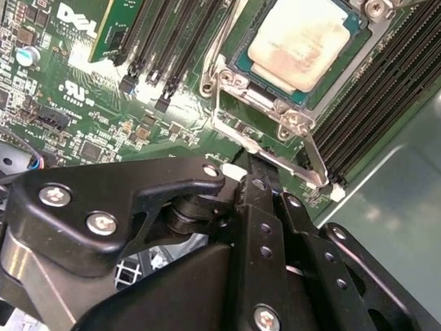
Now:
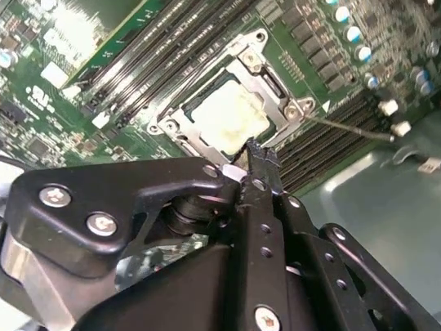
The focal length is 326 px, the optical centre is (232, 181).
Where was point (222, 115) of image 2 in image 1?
[286, 41]
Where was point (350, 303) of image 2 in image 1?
on the gripper
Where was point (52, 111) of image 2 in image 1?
[92, 104]
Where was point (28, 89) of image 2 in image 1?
[61, 86]
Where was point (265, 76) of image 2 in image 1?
out of view
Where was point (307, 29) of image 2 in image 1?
out of view
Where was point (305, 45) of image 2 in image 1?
out of view
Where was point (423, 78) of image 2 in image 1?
out of view
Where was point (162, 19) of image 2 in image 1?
out of view
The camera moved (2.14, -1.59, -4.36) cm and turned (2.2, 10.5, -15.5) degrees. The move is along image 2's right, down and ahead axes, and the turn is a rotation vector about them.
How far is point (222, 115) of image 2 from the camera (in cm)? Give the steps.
Same point in image 1: (286, 41)
Lens distortion: small
Corrected for the turn = (286, 41) rotated by (-2.2, -10.5, 15.5) degrees = (258, 69)
Parallax in y = 69 - 115 = -46 px
Pixels from centre = 69 - 181 = -112 px
Depth = (focal length * move down - pixels from centre * move ahead) / parallax = (326 * (-1.59) - (-112) * (-4.36)) / (-46) = (-518.34 - 488.32) / (-46) = -1006.66 / (-46) = 21.9 cm
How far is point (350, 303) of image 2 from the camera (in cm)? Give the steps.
Same point in image 1: it moves with the camera, so can't triangulate
Depth ~ 7.7 cm
